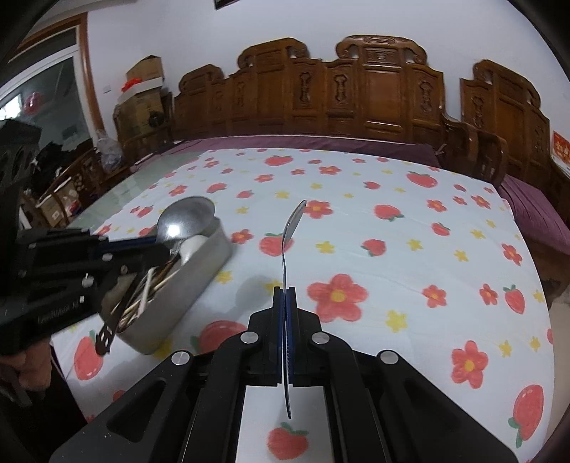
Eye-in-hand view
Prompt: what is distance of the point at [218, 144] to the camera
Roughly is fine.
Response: Approximately 1314 mm

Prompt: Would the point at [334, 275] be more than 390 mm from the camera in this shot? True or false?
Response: False

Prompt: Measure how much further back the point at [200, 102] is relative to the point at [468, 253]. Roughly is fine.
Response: Approximately 1198 mm

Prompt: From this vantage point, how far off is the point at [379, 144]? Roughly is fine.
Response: Approximately 953 mm

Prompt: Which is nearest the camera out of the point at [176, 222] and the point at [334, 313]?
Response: The point at [176, 222]

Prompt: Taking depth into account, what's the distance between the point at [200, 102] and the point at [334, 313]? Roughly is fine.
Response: Approximately 1872 mm

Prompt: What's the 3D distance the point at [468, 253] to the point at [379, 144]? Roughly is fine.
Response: Approximately 887 mm

